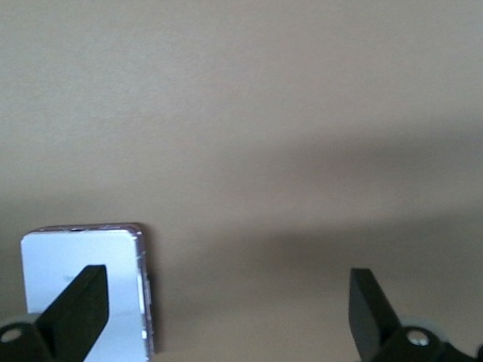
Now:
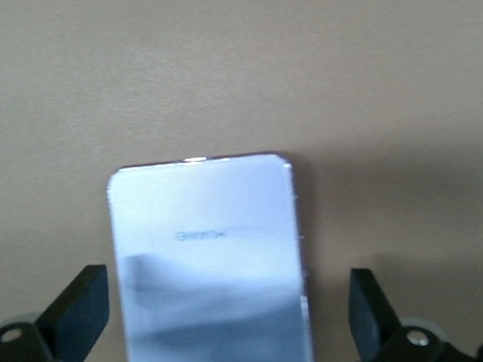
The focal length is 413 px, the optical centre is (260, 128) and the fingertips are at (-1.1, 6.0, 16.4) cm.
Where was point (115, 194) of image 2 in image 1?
[25, 250]
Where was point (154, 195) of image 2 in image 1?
[50, 252]
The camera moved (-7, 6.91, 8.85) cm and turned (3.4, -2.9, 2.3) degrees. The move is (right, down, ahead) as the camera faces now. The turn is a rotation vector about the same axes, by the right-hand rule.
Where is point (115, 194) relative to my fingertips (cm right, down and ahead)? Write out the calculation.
In image 1: (25, 250)
Lens distortion: small
Corrected for the turn = (25, 250) rotated by (-3.4, 2.9, -2.3) degrees = (53, 282)
Disparity in y = 282 - 194 = 88 px
Pixels from centre = 282 - 128 = 154 px
Depth = (focal length * move down - pixels from centre * move ahead) / disparity = (413 * 6.91 - 154 * 8.85) / 88 = (2853.83 - 1362.9) / 88 = 1490.93 / 88 = 16.9 cm
Right of the camera = (x - centre x) * depth / focal length = (115 - 260) * 16.9 / 413 = -5.9 cm
Down from the camera = (y - centre y) * depth / focal length = (194 - 128) * 16.9 / 413 = 2.7 cm
From the fingertips = (right, down, depth) - fingertips = (-5.9, 2.7, 16.9) - (-1.1, 6.0, 16.4) = (-4.8, -3.3, 0.5) cm
Between the fingers? no
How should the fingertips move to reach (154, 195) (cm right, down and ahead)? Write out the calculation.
In image 1: (50, 252)
Lens distortion: small
Corrected for the turn = (50, 252) rotated by (-3.4, 2.9, -2.3) degrees = (77, 284)
Disparity in y = 284 - 195 = 89 px
Pixels from centre = 284 - 128 = 156 px
Depth = (focal length * move down - pixels from centre * move ahead) / disparity = (413 * 6.91 - 156 * 8.85) / 89 = (2853.83 - 1380.6) / 89 = 1473.23 / 89 = 16.6 cm
Right of the camera = (x - centre x) * depth / focal length = (154 - 260) * 16.6 / 413 = -4.3 cm
Down from the camera = (y - centre y) * depth / focal length = (195 - 128) * 16.6 / 413 = 2.7 cm
From the fingertips = (right, down, depth) - fingertips = (-4.3, 2.7, 16.6) - (-1.1, 6.0, 16.4) = (-3.2, -3.3, 0.2) cm
Between the fingers? no
